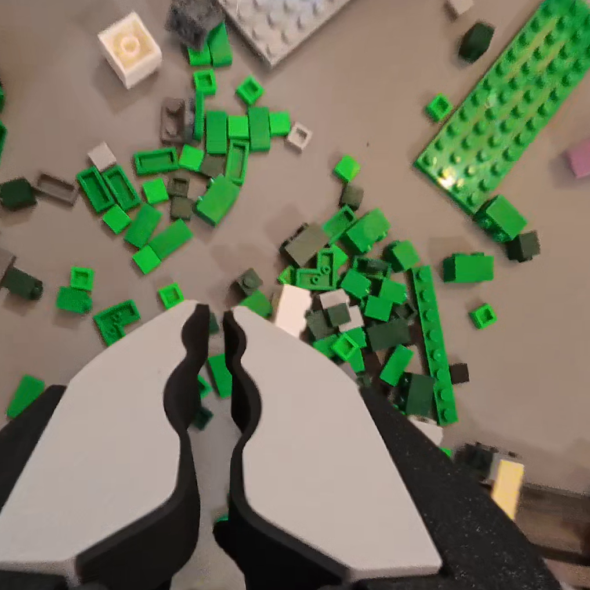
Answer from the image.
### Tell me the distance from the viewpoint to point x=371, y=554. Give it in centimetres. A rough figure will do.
6cm.

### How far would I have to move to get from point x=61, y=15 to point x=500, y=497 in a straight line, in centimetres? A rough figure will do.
24cm.

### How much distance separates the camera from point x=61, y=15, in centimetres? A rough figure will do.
17cm.

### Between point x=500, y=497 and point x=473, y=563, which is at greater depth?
Point x=500, y=497.

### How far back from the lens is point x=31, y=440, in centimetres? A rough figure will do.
7cm.

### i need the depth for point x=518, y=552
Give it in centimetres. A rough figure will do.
7cm.

